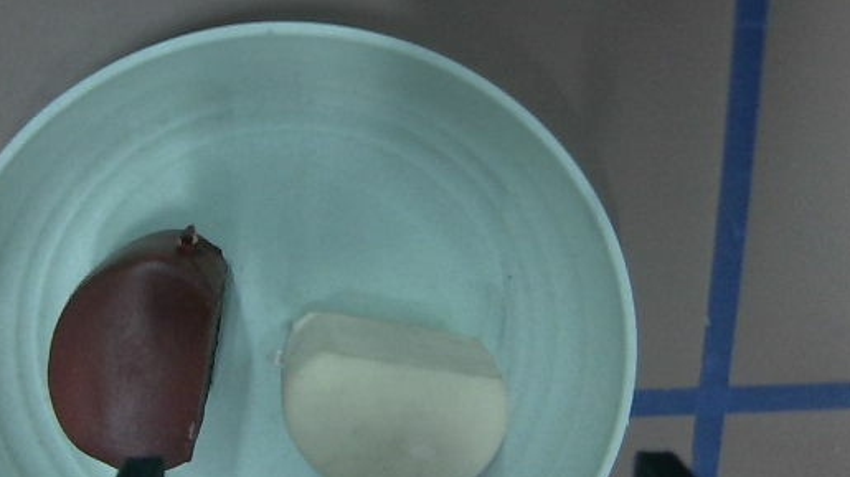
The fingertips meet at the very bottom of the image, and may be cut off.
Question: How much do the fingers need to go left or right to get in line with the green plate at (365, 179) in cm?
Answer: 0.3 to the left

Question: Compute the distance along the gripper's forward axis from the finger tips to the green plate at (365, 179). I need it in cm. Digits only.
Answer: 7.2

